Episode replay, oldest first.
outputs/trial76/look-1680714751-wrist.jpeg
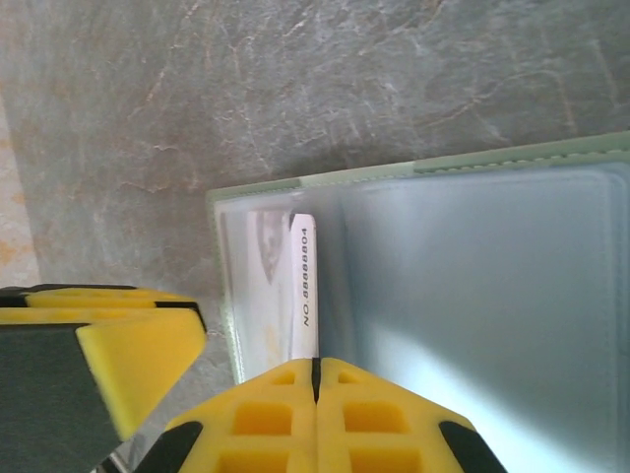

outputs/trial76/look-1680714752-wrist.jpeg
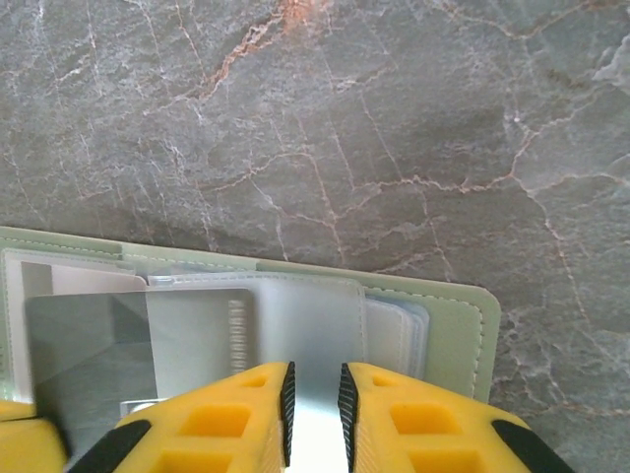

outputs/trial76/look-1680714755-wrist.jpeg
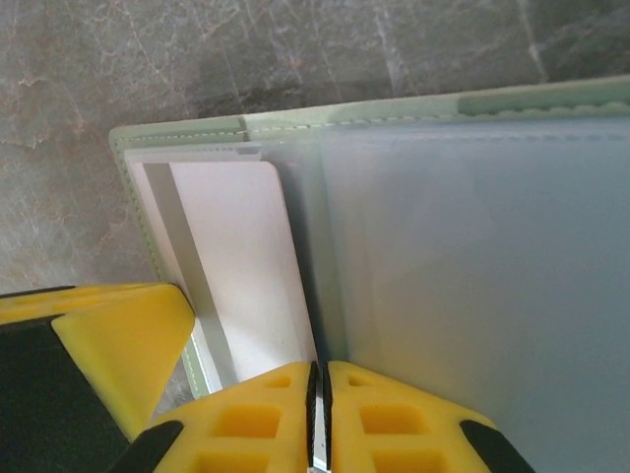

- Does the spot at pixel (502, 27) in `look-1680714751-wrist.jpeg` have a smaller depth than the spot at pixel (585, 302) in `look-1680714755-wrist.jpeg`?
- Nope
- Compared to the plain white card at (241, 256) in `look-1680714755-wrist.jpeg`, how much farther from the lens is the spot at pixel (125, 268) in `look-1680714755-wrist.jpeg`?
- 6 centimetres
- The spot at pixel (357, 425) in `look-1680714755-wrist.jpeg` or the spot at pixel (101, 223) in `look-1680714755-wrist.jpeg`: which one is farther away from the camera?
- The spot at pixel (101, 223) in `look-1680714755-wrist.jpeg`
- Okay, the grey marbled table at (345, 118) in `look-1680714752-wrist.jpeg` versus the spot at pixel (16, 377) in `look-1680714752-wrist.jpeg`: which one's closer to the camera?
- The grey marbled table at (345, 118) in `look-1680714752-wrist.jpeg`
